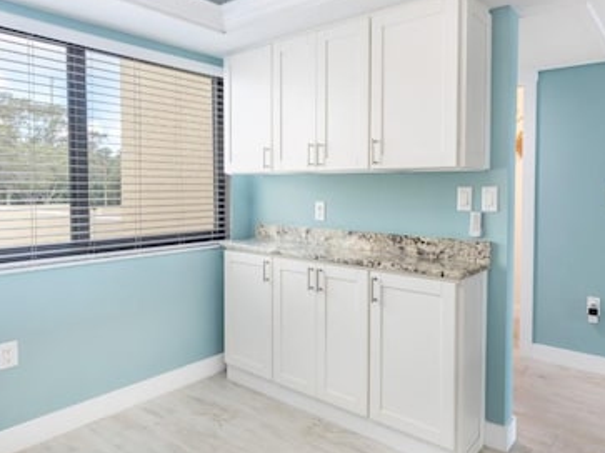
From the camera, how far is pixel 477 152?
7.20 feet

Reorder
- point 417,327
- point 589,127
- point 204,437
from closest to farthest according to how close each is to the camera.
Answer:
point 417,327 → point 204,437 → point 589,127

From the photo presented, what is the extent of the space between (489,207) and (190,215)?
2031 millimetres

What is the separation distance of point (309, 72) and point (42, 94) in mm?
1462

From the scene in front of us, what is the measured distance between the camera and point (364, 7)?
2.31 meters

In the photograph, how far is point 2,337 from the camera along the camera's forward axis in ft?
8.19

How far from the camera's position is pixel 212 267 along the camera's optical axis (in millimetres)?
3411

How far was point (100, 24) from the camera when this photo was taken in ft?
9.09

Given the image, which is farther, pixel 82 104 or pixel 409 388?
pixel 82 104

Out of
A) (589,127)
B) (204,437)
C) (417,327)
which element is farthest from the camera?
(589,127)

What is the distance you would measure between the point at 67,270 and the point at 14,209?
42cm

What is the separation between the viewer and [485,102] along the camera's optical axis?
224 centimetres

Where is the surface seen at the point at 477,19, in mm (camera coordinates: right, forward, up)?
(856, 2125, 1011)

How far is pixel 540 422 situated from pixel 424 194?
4.89 feet

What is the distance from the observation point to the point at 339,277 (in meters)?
2.52

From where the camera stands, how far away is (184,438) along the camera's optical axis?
2.61 m

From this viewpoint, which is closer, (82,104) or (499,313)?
(499,313)

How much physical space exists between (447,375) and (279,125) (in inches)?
68.7

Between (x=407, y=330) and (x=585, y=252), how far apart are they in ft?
6.25

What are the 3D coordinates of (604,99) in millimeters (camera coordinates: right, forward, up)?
(2192, 3100, 926)

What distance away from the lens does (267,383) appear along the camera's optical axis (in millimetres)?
3069

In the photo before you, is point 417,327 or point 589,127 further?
point 589,127

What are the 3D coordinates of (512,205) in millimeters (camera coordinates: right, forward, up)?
(1105, 2307, 111)
